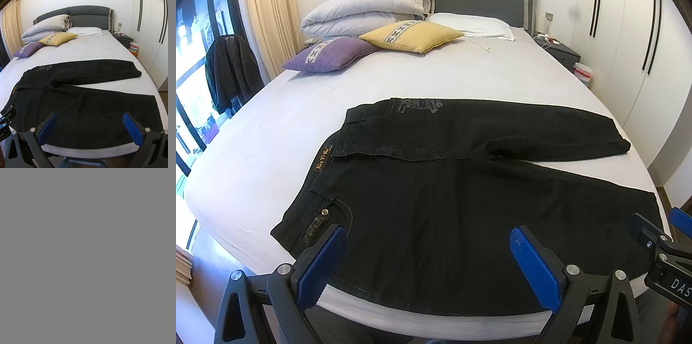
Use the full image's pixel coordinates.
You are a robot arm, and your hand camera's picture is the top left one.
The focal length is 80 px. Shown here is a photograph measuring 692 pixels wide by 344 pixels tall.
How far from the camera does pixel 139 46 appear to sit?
1.517 m

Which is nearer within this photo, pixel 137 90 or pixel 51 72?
pixel 137 90

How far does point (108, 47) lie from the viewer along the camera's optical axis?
731 millimetres

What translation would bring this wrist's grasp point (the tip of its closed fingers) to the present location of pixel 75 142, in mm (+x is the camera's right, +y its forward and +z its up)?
(-37, 58, -122)

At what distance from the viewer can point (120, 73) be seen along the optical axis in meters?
0.395

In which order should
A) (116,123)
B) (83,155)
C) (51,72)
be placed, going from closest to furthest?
(83,155), (116,123), (51,72)

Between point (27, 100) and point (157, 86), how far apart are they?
1.917 metres

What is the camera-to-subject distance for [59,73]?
42.1cm

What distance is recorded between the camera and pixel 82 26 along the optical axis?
1.628 meters

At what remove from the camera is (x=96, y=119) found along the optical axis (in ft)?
0.773

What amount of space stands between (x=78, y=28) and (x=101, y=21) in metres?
0.692

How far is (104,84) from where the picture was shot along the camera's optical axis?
0.351 meters

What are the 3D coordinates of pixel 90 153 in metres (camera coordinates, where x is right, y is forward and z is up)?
(0.015, 0.161, -0.191)

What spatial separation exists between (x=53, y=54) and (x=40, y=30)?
1131mm

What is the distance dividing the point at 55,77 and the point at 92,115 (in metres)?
0.263

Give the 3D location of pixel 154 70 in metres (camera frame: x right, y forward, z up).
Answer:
(1.440, 1.169, 0.310)

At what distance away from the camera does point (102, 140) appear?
0.185 m

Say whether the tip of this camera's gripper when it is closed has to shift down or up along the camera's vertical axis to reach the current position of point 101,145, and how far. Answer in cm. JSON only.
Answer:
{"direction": "down", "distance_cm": 12.9}

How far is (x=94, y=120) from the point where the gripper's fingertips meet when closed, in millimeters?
131

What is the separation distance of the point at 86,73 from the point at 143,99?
0.979ft

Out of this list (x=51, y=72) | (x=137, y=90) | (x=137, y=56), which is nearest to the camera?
(x=137, y=90)

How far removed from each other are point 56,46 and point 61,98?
777mm

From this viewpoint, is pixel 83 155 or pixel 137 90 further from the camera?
pixel 137 90

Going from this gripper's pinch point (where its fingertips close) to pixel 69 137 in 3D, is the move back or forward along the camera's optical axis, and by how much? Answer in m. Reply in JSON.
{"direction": "forward", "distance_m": 0.069}

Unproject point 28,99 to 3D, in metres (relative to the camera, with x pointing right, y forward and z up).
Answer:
(-0.258, 0.302, -0.065)

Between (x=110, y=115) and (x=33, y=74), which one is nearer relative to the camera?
(x=110, y=115)

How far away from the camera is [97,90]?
324 mm
